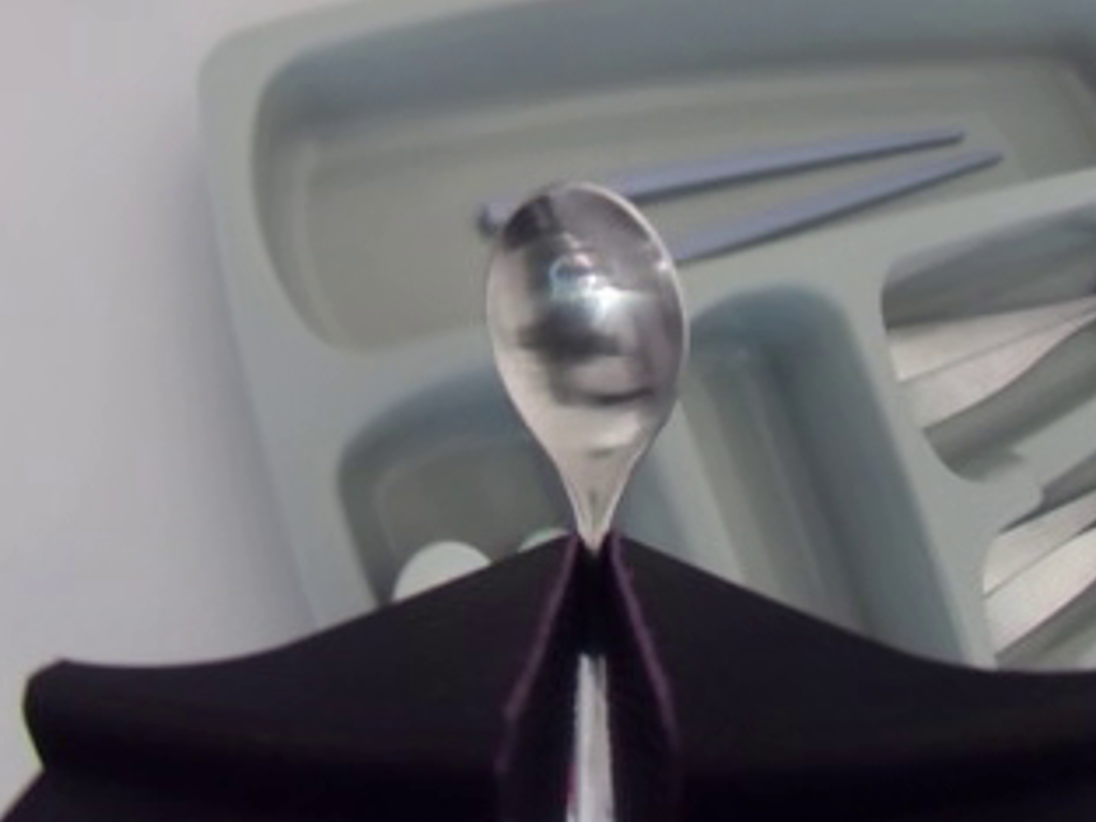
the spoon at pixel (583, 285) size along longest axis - 0.038 m
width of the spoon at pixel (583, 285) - 0.023 m
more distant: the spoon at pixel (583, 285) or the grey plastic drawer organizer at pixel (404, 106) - the grey plastic drawer organizer
